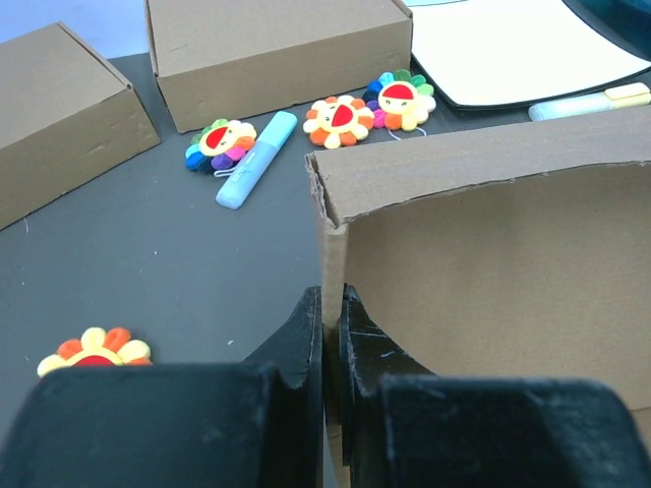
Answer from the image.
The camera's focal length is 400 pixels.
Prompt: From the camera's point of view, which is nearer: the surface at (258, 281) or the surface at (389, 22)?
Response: the surface at (258, 281)

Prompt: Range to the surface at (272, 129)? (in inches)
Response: 14.8 inches

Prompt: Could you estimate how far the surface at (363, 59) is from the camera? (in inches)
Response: 16.1 inches

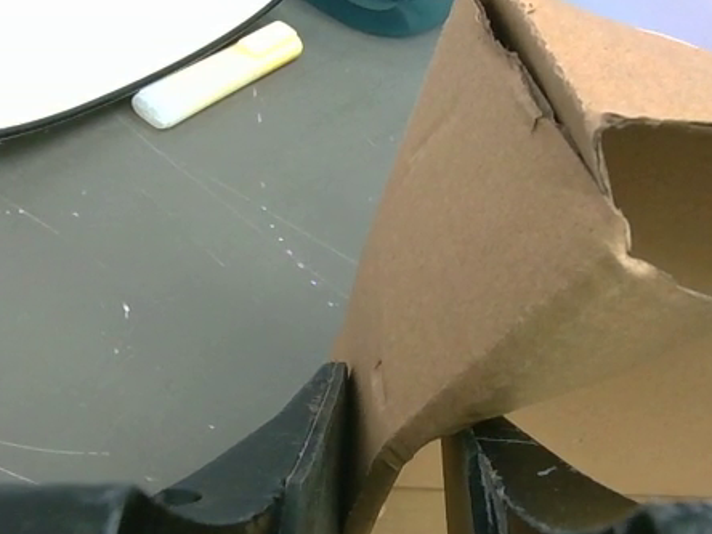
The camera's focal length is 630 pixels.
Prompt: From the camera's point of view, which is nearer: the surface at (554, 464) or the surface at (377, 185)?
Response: the surface at (554, 464)

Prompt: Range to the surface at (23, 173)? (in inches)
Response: 11.1 inches

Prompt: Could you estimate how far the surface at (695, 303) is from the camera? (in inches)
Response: 2.9 inches

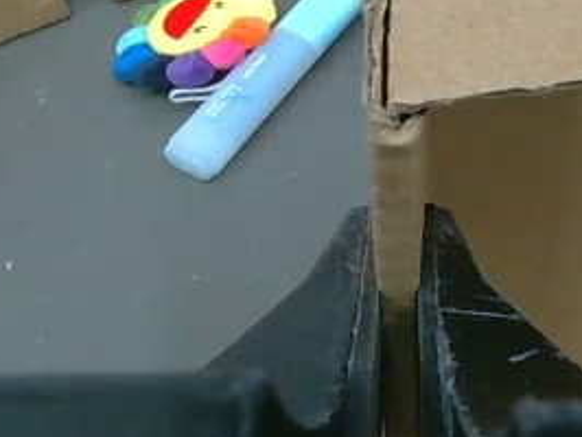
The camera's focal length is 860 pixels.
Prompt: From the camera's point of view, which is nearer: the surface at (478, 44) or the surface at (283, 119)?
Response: the surface at (478, 44)

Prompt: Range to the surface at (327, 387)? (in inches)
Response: 3.0 inches

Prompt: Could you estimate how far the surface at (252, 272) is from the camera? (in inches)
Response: 11.8 inches

